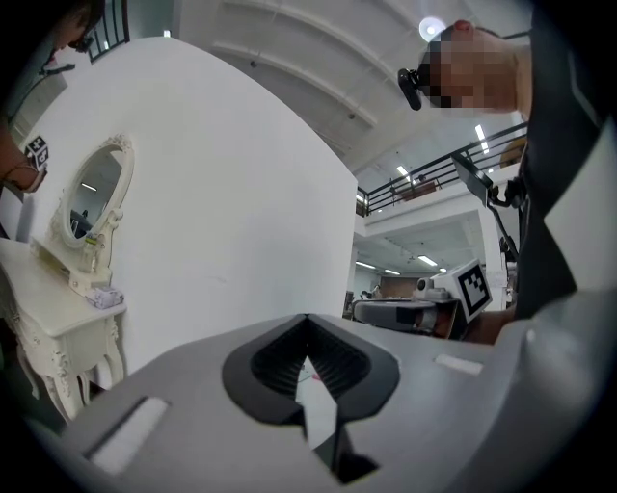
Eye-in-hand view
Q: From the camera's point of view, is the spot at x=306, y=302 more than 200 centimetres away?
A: No
